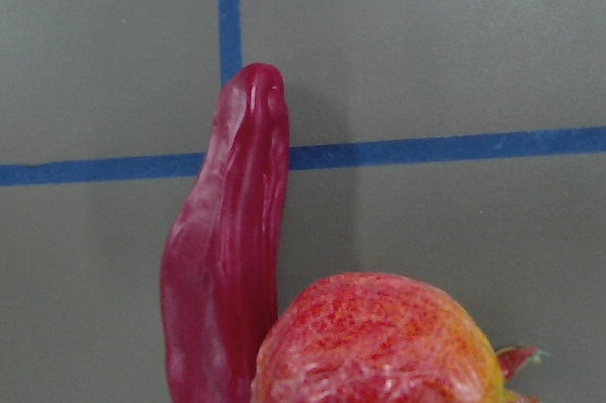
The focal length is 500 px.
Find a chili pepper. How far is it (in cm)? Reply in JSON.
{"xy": [227, 244], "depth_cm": 17.8}
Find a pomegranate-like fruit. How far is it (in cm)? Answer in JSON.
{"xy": [376, 342], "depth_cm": 13.5}
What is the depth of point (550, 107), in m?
0.196
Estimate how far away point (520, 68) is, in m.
0.200
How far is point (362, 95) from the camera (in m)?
0.209
